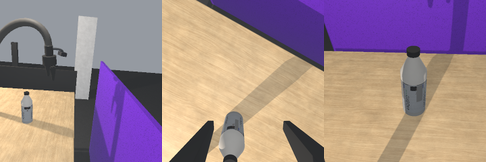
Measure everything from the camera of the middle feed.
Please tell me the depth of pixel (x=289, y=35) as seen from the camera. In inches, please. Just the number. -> 33.6
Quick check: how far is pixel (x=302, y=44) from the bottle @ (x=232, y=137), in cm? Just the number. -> 85.3
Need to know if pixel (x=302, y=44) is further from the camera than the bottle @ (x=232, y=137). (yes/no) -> Yes
